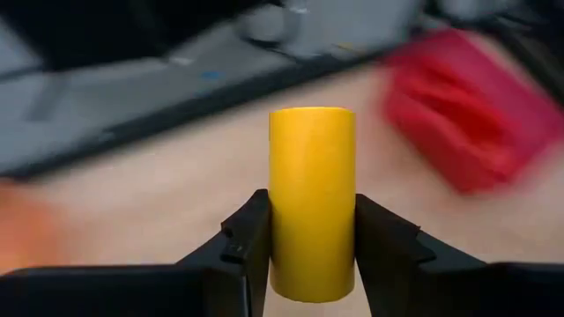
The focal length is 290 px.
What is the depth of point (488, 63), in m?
0.345
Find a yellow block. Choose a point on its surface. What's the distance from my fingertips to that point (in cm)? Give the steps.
Where the fingertips would meet: at (310, 210), depth ≈ 11.0 cm
Yellow block: at (312, 190), depth ≈ 8.6 cm
Forward = object depth − fingertip depth = 8.6 − 11.0 = -2.4 cm
Right of the fingertips ≈ -0.2 cm
Down from the fingertips ≈ -1.0 cm
Distance = √(forward² + right² + down²) = √((-2.4)² + (-0.2)² + (-1.0)²) = 2.6 cm
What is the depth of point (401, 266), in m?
0.066
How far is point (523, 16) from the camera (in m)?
0.421
